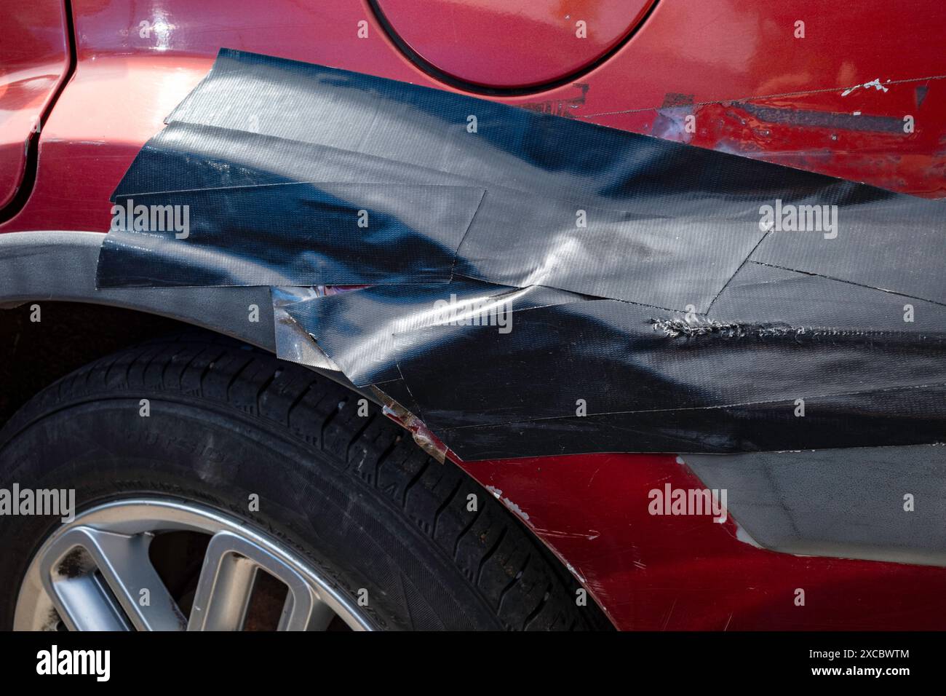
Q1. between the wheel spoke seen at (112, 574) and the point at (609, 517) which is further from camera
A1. wheel spoke seen at (112, 574)

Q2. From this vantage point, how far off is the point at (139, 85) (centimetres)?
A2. 98.8

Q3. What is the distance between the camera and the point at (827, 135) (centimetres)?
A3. 89.2

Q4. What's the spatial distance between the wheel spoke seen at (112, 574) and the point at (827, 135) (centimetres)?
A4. 79.9

